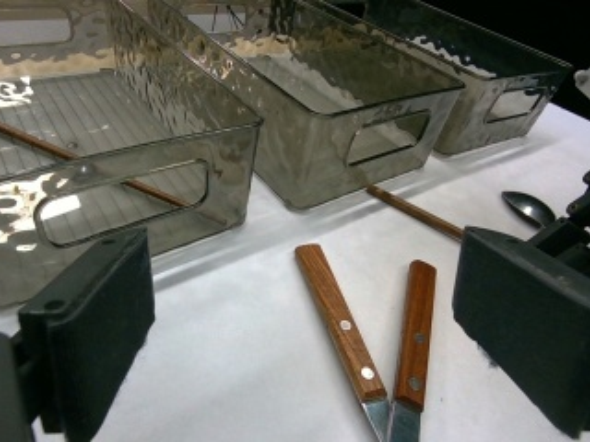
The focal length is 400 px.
### How far back from the lens is the metal spoon at [528, 209]? Give it in inches.
13.2

### Distance, the metal spoon at [528, 209] to the surface at [439, 120]? Give it in inches.
4.1

### Camera-to-surface at [439, 120] range? Give it in inches.
12.5

